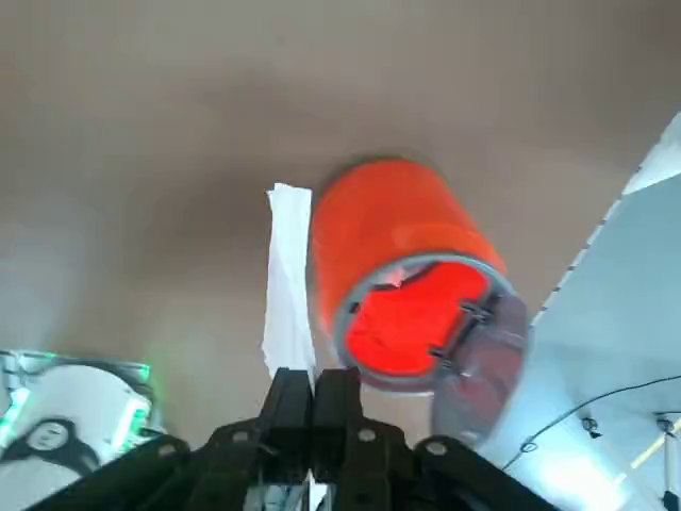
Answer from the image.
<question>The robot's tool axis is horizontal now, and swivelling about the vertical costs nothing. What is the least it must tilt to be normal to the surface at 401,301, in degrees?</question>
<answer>2</answer>
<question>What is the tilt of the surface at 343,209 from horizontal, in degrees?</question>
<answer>88</answer>
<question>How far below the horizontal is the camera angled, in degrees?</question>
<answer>58</answer>
